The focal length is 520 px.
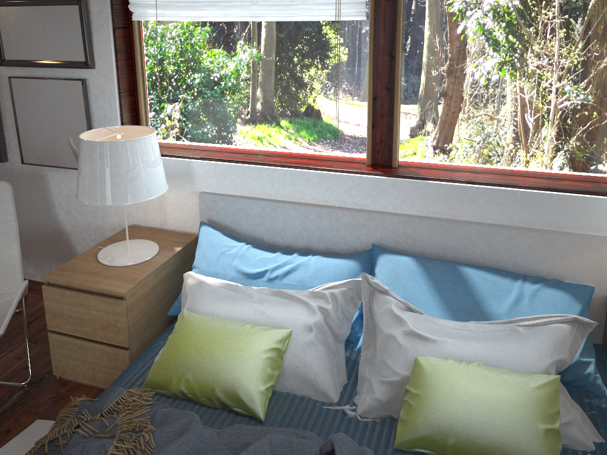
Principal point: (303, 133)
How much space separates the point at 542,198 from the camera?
211 cm

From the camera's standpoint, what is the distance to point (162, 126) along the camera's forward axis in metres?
2.80

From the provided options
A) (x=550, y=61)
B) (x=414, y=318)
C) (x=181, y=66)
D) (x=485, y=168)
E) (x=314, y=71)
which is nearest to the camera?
(x=414, y=318)

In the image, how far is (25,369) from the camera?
2.43 metres

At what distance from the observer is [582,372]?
183cm

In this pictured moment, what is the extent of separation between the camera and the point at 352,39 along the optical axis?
236cm

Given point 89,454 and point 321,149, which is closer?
point 89,454

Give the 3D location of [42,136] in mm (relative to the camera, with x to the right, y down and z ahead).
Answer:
(-1438, 16, 2855)

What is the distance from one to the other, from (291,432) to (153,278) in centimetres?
101

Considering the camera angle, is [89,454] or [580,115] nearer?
[89,454]

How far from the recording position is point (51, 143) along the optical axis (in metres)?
2.85

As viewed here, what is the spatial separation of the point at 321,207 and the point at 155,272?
0.80m

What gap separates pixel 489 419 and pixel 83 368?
170 centimetres

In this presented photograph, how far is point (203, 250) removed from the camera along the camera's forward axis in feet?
7.84

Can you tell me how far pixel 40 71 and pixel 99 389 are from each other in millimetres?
1649

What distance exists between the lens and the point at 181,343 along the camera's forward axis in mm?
1867

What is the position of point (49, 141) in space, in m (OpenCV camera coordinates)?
(-1.40, 0.04, 2.85)

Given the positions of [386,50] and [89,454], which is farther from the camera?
[386,50]

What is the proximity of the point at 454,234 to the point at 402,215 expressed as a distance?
23 cm

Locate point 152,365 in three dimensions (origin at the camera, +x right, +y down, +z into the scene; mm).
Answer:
(-583, 894, 1990)

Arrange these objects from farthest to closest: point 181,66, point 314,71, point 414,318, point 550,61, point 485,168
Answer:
point 181,66 → point 314,71 → point 485,168 → point 550,61 → point 414,318

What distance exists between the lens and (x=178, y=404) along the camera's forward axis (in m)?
1.79

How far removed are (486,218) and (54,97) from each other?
2.25 meters
